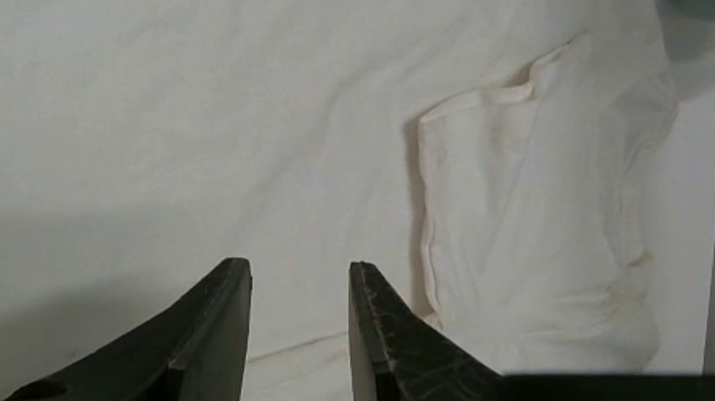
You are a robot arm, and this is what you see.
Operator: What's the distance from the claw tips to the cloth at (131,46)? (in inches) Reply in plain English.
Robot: Straight-line range from the fingertips to the cloth at (131,46): 3.6 inches.
